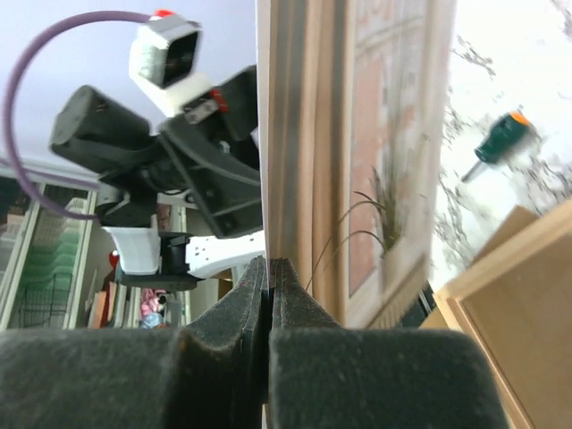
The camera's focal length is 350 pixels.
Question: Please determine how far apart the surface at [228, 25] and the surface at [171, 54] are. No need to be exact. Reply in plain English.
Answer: Approximately 0.37 m.

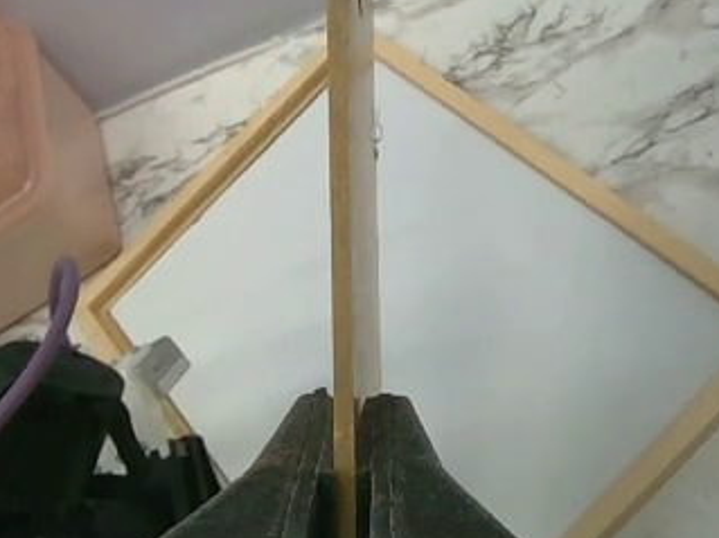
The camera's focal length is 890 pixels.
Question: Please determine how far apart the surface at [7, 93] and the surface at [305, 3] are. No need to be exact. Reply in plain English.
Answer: Approximately 0.26 m.

